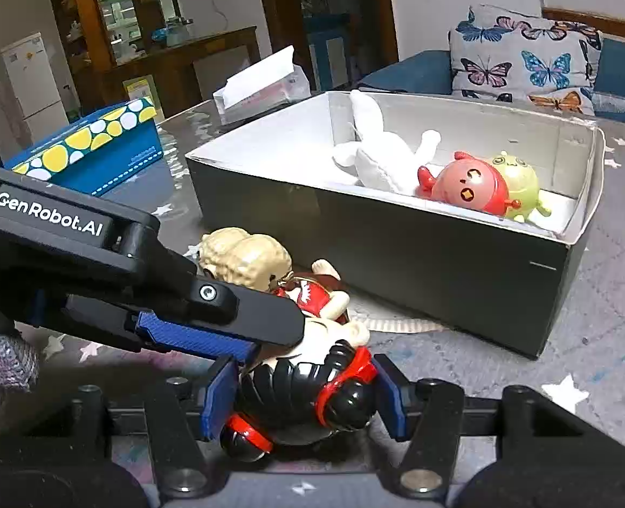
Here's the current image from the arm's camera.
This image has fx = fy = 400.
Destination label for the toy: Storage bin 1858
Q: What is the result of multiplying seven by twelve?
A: Eighty-four
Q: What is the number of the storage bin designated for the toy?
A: 1858
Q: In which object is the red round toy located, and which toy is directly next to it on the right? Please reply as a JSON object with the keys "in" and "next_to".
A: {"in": "open box", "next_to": "yellow-green toy"}
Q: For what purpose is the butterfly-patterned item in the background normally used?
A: Cushioning or decorating a seat
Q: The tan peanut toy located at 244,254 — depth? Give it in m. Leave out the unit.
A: 0.235
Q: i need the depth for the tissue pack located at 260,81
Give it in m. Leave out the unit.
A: 0.535
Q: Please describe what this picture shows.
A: A black and blue gripper is positioned around small toy figures on a star-patterned surface, in front of an open box containing a white plush toy and two round toys.
